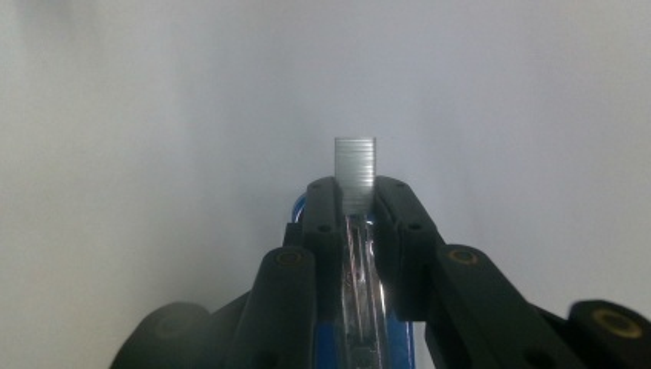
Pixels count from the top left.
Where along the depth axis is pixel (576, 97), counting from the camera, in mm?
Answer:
approx. 179 mm
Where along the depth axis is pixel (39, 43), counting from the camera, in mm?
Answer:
approx. 196 mm
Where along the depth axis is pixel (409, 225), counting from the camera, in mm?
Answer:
approx. 77 mm
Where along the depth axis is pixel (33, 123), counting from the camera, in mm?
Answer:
approx. 194 mm
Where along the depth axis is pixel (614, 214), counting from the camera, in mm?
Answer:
approx. 175 mm
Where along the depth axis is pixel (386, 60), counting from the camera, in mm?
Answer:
approx. 186 mm
